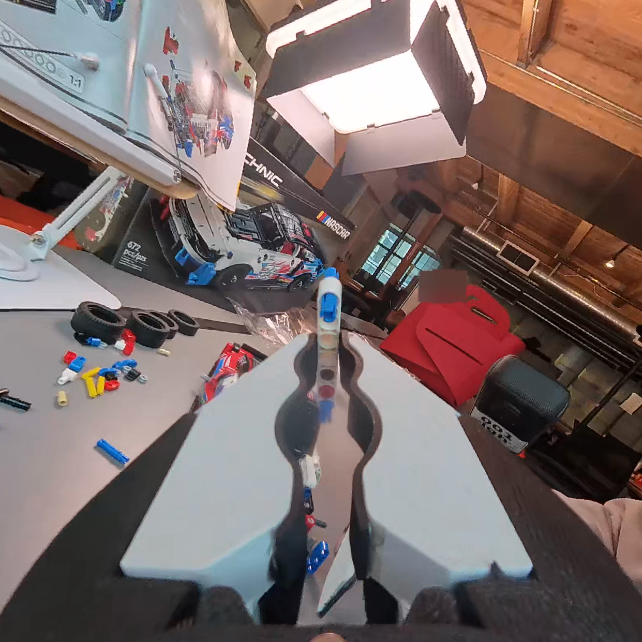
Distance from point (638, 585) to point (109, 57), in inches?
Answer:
About 26.1 in.
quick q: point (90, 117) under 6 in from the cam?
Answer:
No.
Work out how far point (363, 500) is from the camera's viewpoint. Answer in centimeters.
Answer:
About 7.1 cm.
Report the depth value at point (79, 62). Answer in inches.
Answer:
About 14.0 in.
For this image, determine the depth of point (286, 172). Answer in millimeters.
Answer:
About 717 mm.
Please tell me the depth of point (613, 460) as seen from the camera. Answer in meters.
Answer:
About 3.817 m.
